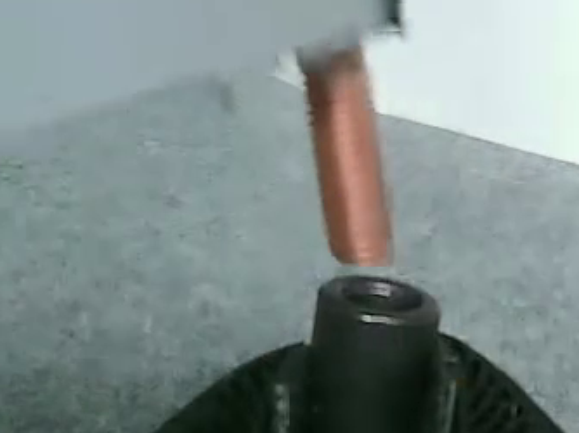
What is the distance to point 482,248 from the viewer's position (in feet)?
1.36

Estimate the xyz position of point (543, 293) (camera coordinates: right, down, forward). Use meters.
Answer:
(0.123, 0.038, 0.369)

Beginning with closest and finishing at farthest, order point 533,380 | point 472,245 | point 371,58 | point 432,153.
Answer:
point 533,380 < point 472,245 < point 432,153 < point 371,58

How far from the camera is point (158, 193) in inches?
20.90

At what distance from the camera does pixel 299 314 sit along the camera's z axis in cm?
38.1

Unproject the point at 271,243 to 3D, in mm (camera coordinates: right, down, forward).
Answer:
(-10, 15, 450)

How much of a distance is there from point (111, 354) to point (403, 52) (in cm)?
34.0

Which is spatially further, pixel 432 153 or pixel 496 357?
pixel 432 153

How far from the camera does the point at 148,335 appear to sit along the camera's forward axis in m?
0.38

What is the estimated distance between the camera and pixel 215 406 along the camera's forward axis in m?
0.10

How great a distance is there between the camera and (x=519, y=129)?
0.54m

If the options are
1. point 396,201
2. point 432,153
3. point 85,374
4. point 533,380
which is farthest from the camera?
point 432,153

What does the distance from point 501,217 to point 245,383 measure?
35.9cm

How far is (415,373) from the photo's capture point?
0.11 meters

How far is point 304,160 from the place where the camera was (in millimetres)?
554

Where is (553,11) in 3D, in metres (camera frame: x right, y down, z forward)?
(0.172, -0.135, 0.493)

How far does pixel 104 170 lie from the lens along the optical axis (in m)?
0.57

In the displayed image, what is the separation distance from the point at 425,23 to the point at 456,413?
1.655ft

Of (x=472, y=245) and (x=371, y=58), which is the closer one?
(x=472, y=245)

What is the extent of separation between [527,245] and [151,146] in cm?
30.8

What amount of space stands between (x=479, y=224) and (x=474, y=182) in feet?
0.19

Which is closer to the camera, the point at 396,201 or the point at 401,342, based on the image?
the point at 401,342

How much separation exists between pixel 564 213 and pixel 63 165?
0.35m
